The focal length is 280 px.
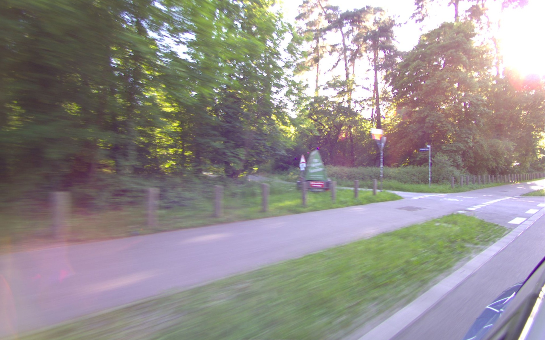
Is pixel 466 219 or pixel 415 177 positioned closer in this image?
pixel 466 219

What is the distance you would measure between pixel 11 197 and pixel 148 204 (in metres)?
2.96

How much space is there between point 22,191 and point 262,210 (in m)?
5.99

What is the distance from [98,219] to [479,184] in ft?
84.7

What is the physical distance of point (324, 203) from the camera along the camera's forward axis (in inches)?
395

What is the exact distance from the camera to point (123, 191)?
24.9 ft

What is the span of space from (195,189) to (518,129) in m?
34.6

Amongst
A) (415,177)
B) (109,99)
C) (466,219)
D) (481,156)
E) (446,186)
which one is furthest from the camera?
(481,156)

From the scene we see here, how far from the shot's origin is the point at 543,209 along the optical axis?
10.4 metres

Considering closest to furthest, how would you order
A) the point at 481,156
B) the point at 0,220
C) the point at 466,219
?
the point at 0,220 → the point at 466,219 → the point at 481,156

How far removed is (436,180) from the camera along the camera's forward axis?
21.1m

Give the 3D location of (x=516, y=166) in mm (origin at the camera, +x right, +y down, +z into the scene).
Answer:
(33864, 9, 38600)

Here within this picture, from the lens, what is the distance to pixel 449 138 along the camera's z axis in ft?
90.2

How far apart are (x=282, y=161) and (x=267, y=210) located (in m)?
23.8

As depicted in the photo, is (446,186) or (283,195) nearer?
(283,195)

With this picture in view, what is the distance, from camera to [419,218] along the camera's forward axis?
823 cm

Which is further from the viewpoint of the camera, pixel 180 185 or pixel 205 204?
pixel 180 185

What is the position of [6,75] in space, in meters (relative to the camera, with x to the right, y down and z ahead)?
(-6.28, -2.11, 6.74)

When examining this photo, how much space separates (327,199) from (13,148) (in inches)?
372

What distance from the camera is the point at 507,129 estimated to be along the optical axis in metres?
33.0

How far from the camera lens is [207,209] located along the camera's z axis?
769cm

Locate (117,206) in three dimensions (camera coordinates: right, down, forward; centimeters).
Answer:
(-392, 101, 732)

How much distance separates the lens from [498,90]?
95.1 feet
